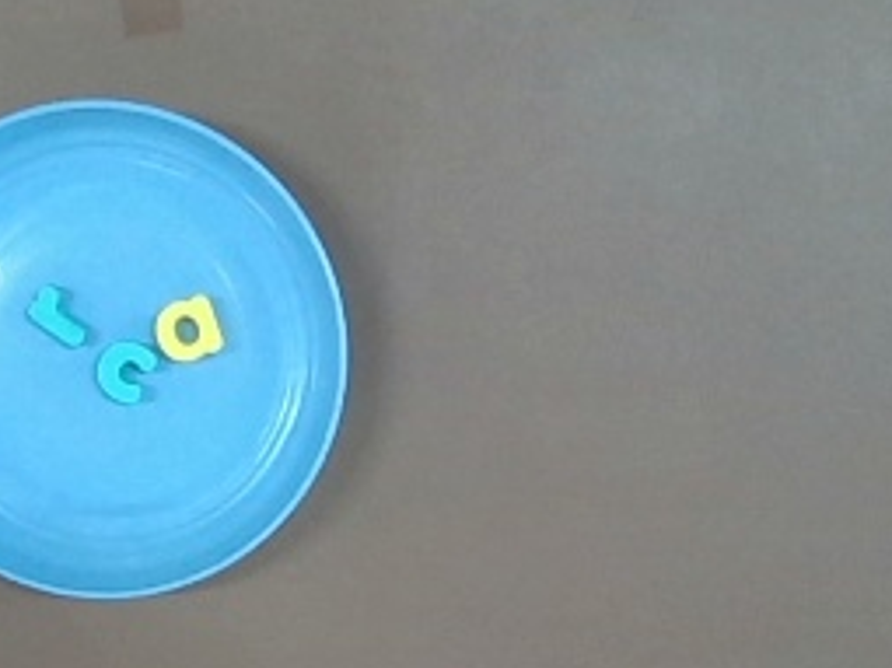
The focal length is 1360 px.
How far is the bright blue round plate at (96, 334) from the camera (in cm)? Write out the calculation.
Real size ≈ 19.7 cm
Opposite edges: (101, 103), (101, 596)
Size in pixels = 596 - 103 = 493 px
Depth = focal length · real size / size in pixels = 1360 · 19.7 / 493 = 54.3 cm
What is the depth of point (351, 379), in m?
0.562
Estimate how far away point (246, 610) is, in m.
0.582
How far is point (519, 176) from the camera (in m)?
0.544
